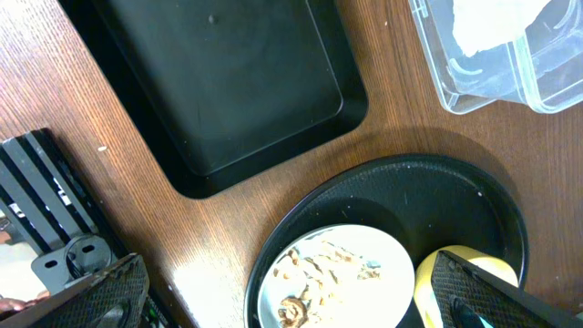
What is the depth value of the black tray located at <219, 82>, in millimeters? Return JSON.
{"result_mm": 275}
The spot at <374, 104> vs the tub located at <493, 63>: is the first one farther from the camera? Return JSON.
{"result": true}
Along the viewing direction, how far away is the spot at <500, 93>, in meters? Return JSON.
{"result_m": 0.251}
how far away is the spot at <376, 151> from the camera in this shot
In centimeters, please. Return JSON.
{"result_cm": 32.1}
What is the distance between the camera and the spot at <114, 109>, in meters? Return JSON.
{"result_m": 0.267}
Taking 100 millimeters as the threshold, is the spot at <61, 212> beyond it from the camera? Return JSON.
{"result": true}
